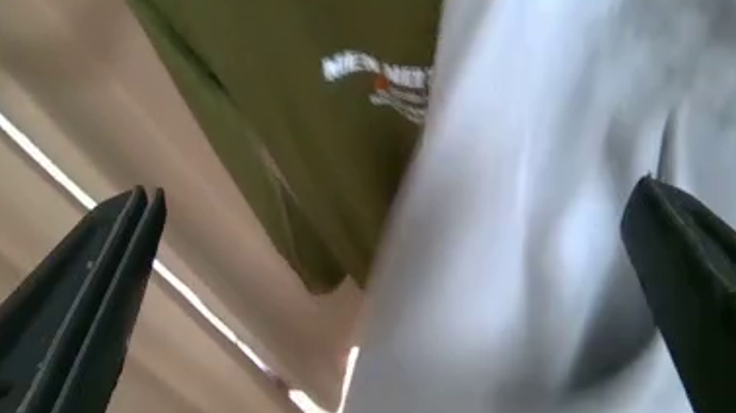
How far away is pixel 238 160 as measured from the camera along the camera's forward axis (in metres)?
0.680

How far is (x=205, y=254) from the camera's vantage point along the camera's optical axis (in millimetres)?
811

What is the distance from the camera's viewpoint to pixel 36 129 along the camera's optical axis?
24.23 inches

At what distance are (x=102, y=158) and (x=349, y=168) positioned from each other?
0.264 m

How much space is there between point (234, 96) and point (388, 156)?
16.4 cm

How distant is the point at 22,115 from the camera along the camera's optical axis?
60.1 centimetres

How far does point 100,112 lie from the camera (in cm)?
63.9

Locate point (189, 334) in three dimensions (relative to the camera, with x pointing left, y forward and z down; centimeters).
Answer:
(25.0, 87.4, 17.9)

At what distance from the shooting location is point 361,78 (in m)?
0.569

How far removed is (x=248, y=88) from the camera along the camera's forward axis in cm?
60.1

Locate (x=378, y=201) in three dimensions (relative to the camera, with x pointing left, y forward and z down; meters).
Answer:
(-0.011, 0.707, -0.006)

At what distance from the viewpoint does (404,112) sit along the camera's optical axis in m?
0.594

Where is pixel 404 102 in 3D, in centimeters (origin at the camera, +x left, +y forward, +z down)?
(-3.2, 58.7, -9.5)

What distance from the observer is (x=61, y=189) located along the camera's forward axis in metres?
0.667
